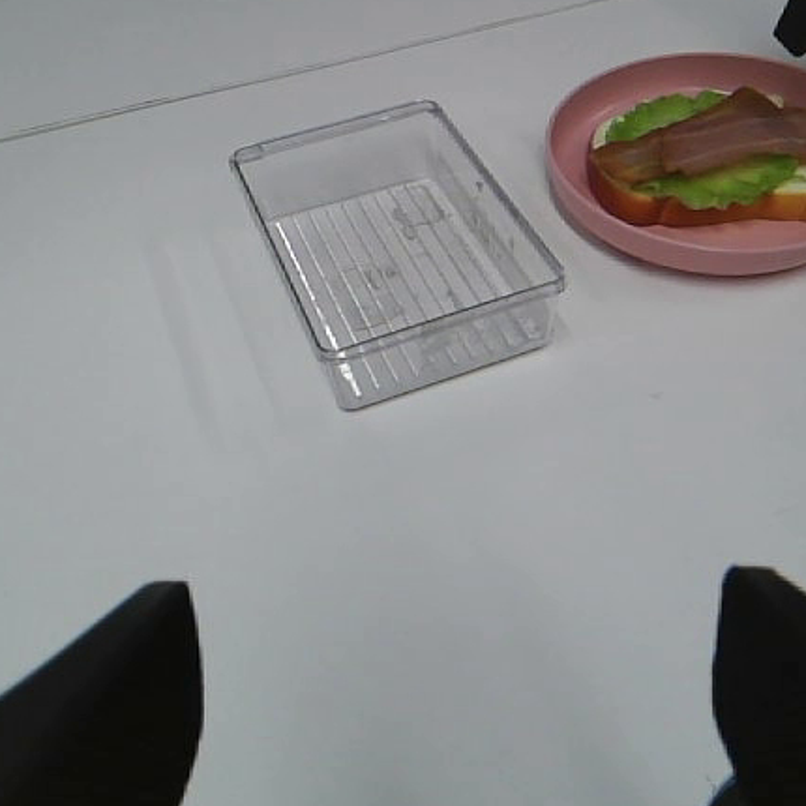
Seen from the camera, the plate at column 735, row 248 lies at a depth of 20.3 inches.
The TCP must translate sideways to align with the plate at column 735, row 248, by 6.5 inches right.
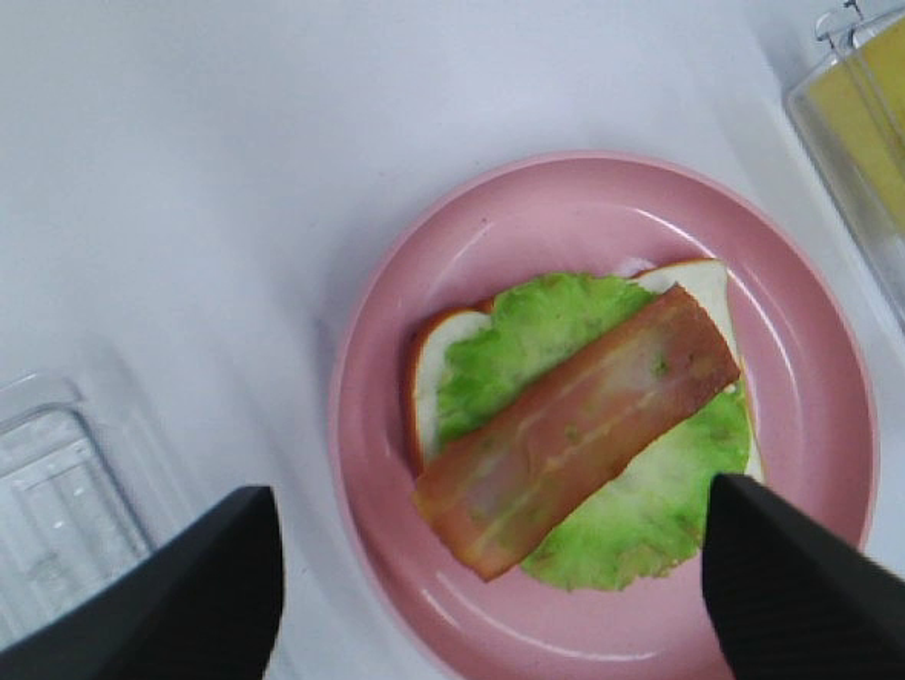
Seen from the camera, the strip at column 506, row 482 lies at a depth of 10.3 inches.
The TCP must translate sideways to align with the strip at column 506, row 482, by 0.3 inches right.
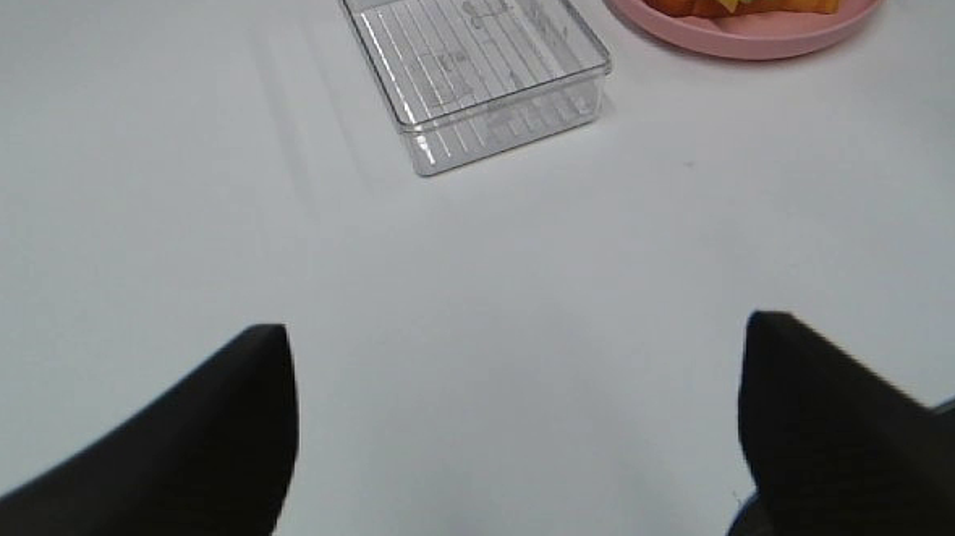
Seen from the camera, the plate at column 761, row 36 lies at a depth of 20.3 inches.
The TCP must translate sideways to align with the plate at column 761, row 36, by 6.5 inches right.
